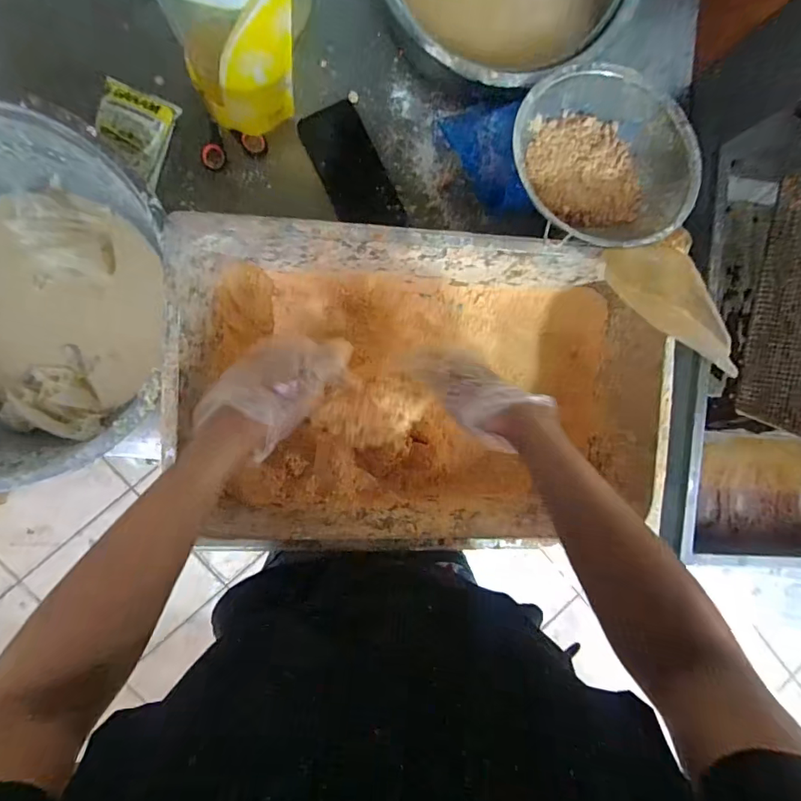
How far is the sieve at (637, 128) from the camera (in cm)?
52.6
